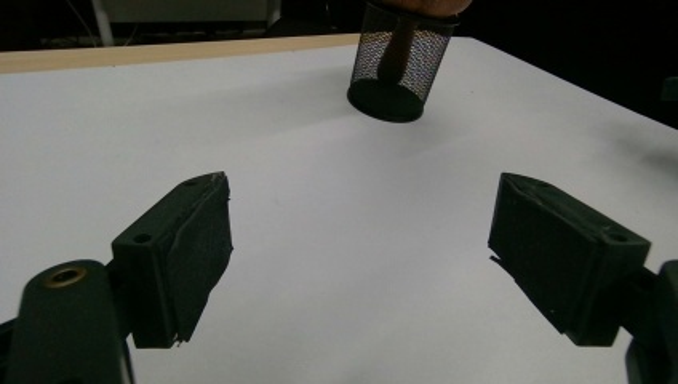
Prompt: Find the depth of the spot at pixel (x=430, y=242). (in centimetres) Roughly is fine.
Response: Its depth is about 23 cm.

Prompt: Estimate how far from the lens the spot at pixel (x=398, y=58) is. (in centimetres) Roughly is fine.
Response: It's about 31 cm away.

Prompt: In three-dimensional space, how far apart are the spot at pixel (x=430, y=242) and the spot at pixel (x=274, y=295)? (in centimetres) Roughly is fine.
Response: It comes to 11 cm.

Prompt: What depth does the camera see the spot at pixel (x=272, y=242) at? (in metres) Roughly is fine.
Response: 0.21 m, roughly.

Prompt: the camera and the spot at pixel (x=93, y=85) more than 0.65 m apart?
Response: No.

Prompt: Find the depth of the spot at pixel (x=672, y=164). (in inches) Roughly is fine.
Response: 15 in from the camera.

